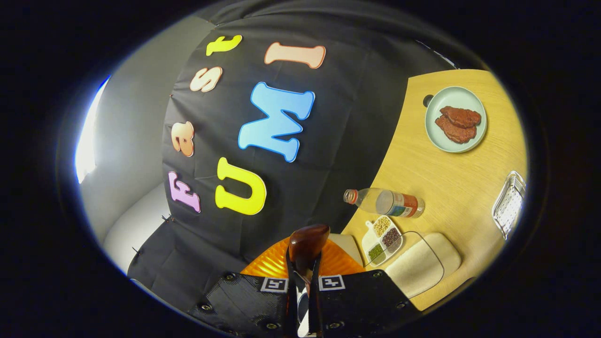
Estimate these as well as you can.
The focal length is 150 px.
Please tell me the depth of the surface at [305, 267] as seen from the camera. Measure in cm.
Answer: about 9.1 centimetres
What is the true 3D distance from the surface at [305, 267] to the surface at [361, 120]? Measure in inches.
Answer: about 23.6 inches
